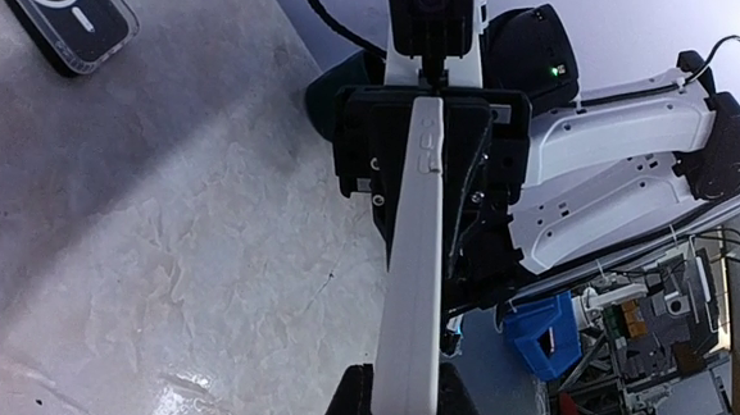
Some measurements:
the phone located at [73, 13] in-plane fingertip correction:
0.211 meters to the left; 0.069 meters up.
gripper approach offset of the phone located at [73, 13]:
0.194 meters.
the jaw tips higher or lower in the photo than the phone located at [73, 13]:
Lower.
